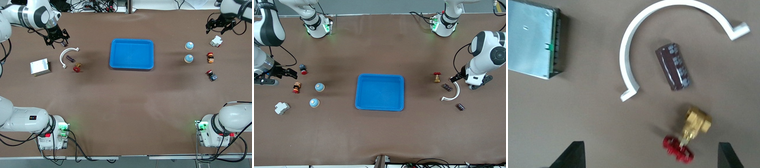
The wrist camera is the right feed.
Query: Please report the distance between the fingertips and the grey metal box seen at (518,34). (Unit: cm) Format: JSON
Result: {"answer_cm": 26.0}
